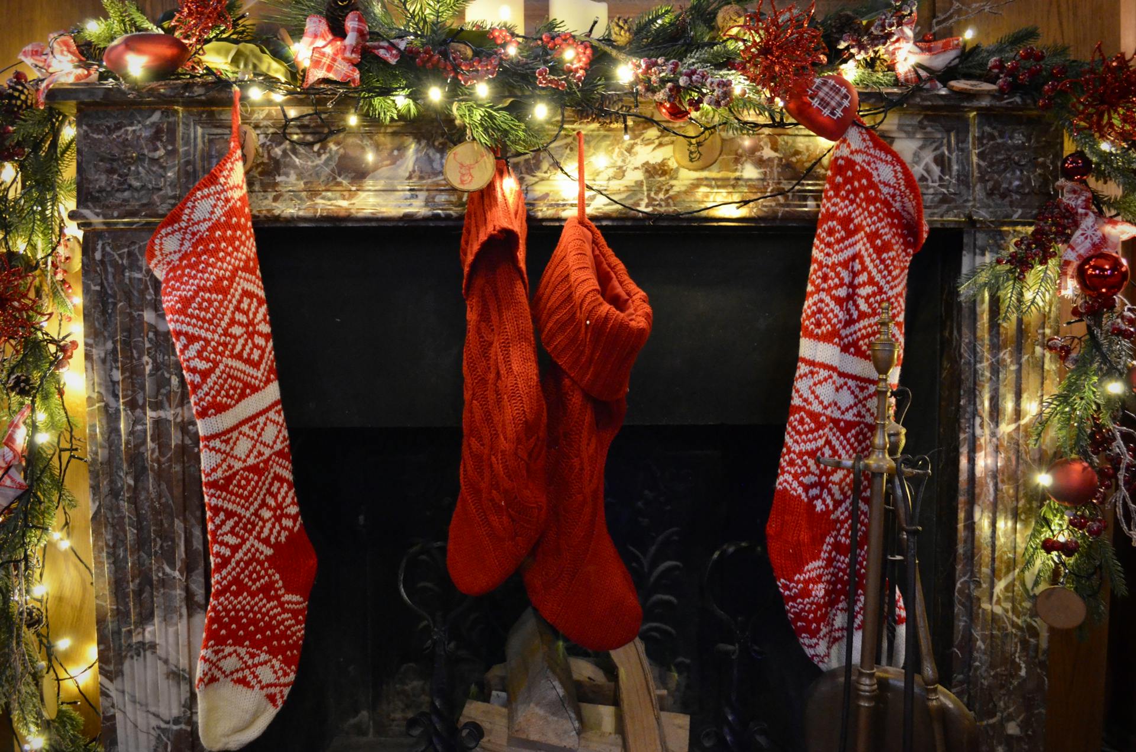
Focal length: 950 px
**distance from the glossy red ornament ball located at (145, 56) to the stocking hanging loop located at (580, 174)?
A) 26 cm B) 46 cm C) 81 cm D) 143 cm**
B)

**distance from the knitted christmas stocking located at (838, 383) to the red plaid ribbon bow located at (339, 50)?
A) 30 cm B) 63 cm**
B)

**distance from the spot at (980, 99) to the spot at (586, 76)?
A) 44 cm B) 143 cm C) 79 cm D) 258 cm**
A)

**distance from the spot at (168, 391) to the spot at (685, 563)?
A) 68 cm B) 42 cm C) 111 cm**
A)

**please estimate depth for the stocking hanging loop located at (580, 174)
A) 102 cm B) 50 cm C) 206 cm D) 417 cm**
A)

